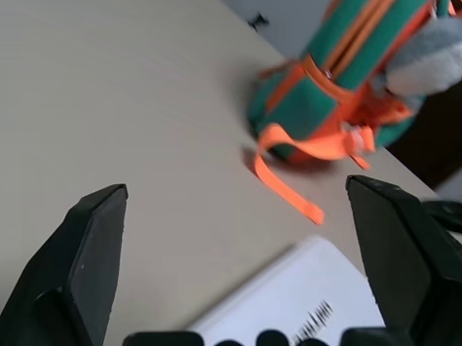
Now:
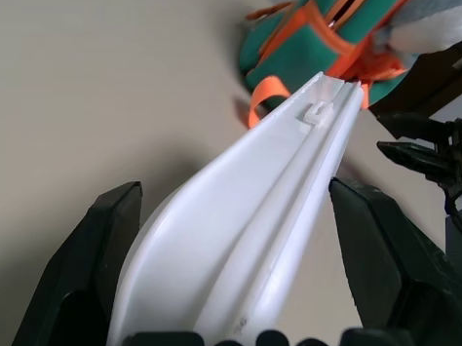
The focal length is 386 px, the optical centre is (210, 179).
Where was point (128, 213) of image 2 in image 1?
on the gripper
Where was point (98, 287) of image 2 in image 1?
on the gripper
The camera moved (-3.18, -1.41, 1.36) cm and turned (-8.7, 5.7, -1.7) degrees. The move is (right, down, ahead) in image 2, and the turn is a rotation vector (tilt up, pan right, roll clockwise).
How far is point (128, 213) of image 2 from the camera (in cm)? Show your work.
Same point in image 1: it moves with the camera, so can't triangulate
Depth by eye ~ 11.5 cm
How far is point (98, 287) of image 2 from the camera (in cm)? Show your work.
Same point in image 1: it moves with the camera, so can't triangulate
Depth by eye ~ 8.2 cm
